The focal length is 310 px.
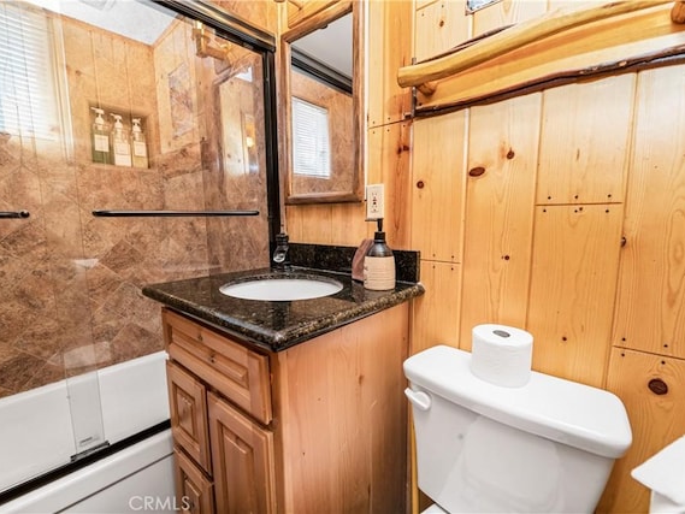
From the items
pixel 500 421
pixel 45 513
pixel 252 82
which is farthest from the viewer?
pixel 252 82

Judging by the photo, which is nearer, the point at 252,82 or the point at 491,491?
the point at 491,491

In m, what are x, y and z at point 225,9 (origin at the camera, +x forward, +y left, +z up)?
(1.23, 0.45, 0.97)

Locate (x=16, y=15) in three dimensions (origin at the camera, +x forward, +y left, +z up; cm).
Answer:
(135, 136, 101)

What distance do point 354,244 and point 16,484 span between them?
1.24 m

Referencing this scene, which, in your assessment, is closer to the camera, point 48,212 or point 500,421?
point 500,421

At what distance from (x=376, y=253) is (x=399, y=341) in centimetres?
28

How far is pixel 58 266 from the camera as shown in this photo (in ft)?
4.76

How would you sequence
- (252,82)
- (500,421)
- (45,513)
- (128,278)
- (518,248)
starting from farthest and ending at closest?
(128,278), (252,82), (45,513), (518,248), (500,421)

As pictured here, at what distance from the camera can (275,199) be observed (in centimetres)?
136

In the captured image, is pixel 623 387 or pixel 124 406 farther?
pixel 124 406

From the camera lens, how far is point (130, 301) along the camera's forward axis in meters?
1.73

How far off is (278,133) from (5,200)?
1208 millimetres

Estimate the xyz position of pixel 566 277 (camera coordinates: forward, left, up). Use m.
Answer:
(0.67, -0.51, -0.05)

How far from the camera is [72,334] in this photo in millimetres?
1432

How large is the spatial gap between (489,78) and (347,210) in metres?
0.56

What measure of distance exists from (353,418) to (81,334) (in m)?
1.37

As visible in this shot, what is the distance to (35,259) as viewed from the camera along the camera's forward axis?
4.80 ft

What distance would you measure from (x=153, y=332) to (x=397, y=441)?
1.51 metres

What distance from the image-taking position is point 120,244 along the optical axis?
1.68 metres

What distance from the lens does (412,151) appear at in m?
0.91

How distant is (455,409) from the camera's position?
0.67 metres

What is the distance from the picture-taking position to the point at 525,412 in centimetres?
56
